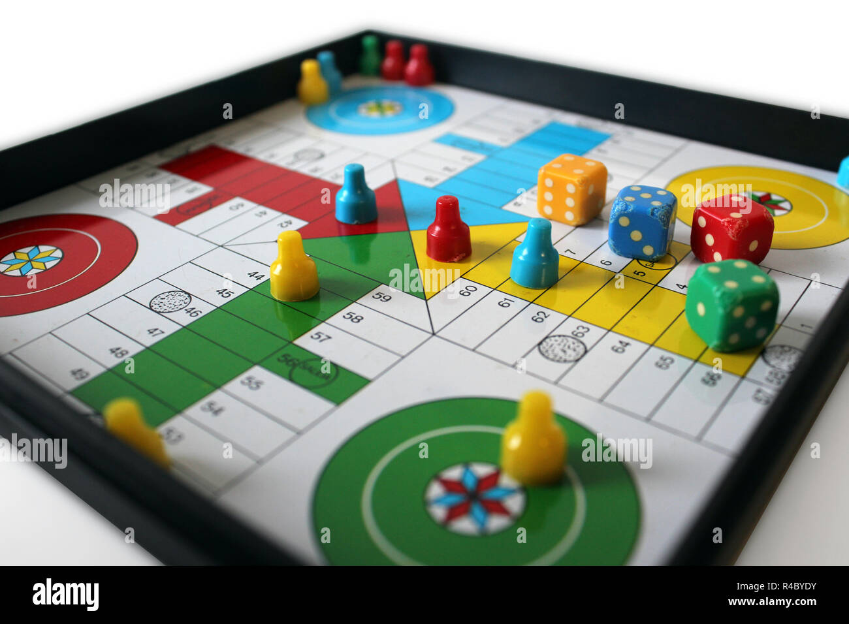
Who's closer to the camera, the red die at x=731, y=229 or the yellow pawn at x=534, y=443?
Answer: yellow pawn
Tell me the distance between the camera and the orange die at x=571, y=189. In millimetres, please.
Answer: 298
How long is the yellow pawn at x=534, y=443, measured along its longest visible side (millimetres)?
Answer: 18
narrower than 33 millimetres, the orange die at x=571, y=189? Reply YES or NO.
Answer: YES
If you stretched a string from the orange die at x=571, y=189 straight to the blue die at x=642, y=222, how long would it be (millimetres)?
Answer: 23
